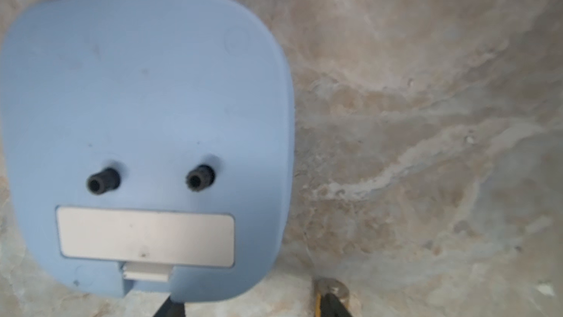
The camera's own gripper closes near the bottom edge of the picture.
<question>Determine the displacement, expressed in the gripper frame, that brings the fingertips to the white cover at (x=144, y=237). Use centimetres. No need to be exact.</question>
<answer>left: 4 cm / up: 3 cm / forward: 0 cm</answer>
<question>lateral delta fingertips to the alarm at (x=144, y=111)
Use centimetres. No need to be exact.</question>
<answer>left: 3 cm</answer>
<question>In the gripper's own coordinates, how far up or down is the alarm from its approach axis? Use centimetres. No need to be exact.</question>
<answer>up: 7 cm</answer>
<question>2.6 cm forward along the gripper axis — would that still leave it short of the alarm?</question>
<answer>no</answer>
